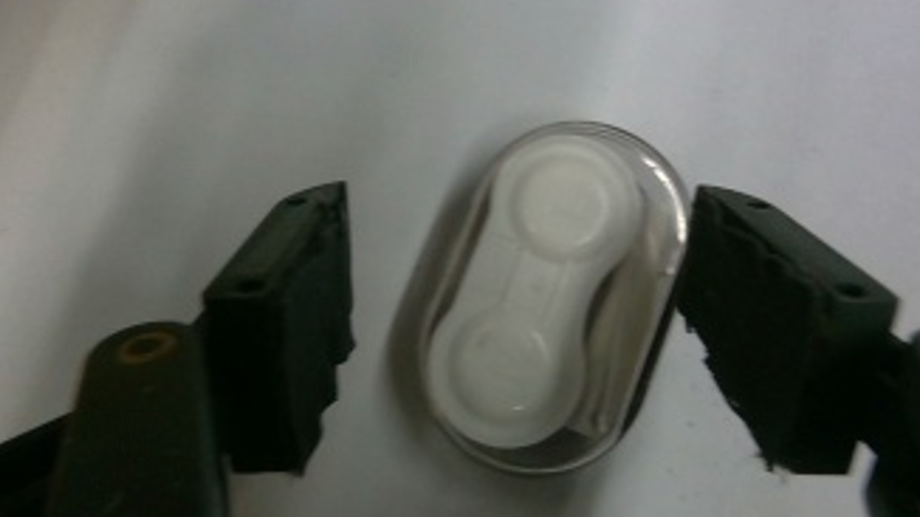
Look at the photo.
To grasp the case at pixel <554, 295>, the gripper must open about 4.0 centimetres.
At its longest, the case at pixel <554, 295> measures roughly 6.4 centimetres.
The camera is separated from the case at pixel <554, 295> by 10.6 centimetres.
